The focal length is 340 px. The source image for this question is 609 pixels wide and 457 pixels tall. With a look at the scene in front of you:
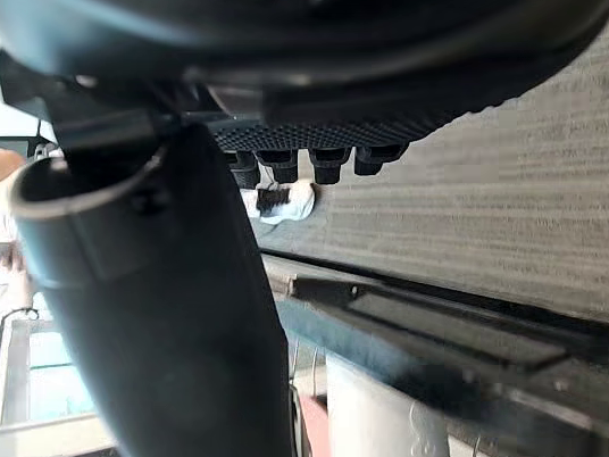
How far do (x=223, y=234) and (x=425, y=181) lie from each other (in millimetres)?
802

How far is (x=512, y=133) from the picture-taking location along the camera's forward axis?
660mm

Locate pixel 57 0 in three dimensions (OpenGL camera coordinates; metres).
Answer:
(-0.029, 0.027, -0.041)

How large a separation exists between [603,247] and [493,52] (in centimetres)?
66.3

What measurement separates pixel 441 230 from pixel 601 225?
0.28 meters

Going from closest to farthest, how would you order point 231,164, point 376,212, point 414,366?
point 231,164 < point 414,366 < point 376,212

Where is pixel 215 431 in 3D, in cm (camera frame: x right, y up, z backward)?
(-1.6, -3.7, -6.1)

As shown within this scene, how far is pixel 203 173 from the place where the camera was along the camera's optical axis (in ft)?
0.20

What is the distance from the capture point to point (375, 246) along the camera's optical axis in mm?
900

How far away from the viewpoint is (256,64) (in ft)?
0.17

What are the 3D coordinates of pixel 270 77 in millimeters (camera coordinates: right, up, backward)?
(-5, 23, -53)

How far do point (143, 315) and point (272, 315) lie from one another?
28mm

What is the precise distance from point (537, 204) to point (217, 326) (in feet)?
2.32

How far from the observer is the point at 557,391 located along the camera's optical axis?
0.411 feet

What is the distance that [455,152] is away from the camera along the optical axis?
74.9cm

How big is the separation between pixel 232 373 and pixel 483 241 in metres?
0.72

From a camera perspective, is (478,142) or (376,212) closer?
(478,142)

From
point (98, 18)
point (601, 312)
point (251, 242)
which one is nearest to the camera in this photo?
point (98, 18)

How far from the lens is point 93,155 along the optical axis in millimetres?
54

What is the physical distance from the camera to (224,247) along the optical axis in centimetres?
6.2

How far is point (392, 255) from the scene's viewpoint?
85.7cm

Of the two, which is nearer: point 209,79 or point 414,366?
point 209,79

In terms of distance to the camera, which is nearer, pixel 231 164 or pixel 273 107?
pixel 273 107
